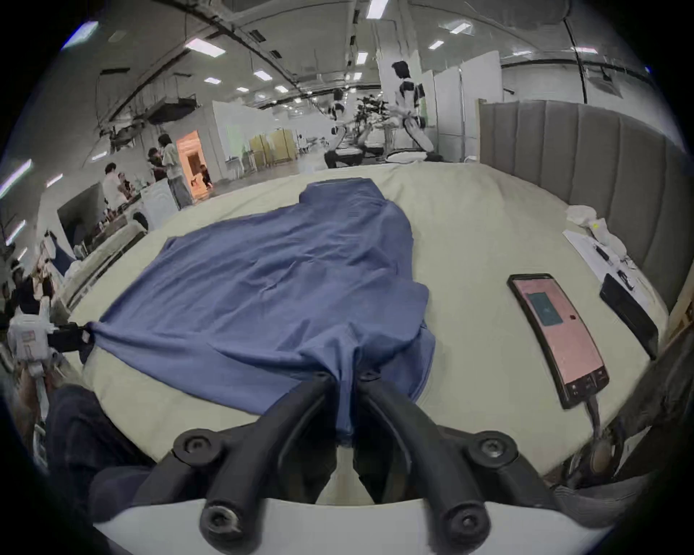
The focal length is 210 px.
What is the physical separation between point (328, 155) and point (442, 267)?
152.36 inches

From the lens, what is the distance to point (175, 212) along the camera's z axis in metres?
2.21

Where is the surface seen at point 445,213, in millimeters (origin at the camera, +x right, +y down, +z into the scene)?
(190, -124, 354)

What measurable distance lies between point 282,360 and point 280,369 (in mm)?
12

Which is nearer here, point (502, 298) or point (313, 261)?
point (502, 298)

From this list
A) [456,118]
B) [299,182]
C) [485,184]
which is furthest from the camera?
[456,118]

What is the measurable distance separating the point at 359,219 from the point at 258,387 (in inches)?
11.48

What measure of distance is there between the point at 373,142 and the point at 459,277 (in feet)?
16.74

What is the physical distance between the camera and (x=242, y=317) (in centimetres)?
21.2

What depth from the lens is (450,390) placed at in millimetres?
126

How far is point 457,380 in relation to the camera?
0.429ft

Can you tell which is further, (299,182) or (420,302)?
(299,182)

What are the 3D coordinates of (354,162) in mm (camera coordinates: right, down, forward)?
(126, -2100, 3343)

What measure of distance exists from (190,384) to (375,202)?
407 millimetres

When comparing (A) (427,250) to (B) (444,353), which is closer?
(B) (444,353)

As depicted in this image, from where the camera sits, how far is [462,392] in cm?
12.3

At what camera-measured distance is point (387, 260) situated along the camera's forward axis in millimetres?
250

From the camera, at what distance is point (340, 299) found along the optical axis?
8.20 inches

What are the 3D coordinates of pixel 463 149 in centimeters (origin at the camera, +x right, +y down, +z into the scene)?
(182.4, -200.1, 245.9)

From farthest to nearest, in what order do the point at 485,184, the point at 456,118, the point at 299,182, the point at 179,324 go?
1. the point at 456,118
2. the point at 299,182
3. the point at 485,184
4. the point at 179,324

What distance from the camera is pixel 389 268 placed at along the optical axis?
0.24m

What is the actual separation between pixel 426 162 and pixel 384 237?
0.86 meters

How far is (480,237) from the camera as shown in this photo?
0.27 meters
